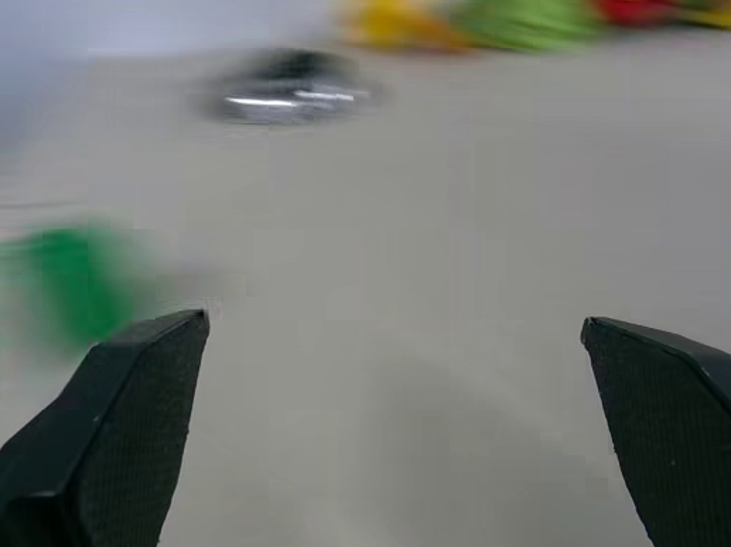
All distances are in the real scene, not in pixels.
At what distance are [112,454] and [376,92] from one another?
443 millimetres

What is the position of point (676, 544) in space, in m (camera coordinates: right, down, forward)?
(0.041, 0.036, 0.072)

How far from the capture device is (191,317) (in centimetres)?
9.4

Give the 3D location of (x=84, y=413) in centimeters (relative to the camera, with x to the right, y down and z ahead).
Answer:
(-3.2, 1.6, 6.3)

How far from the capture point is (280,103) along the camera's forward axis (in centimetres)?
45.5

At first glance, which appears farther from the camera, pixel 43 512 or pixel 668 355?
pixel 668 355

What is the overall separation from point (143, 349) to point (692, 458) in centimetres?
7.3

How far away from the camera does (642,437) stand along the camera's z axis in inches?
3.20

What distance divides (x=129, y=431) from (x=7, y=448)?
13mm

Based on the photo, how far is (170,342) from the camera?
0.083 meters

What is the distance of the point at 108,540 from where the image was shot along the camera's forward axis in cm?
6.1

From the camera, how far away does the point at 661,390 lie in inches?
3.10

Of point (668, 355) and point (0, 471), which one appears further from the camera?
point (668, 355)

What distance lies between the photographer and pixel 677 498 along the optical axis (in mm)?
72

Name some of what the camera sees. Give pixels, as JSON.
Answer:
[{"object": "green cube", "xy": [69, 281]}]

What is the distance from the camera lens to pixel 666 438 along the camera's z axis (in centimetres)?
7.6
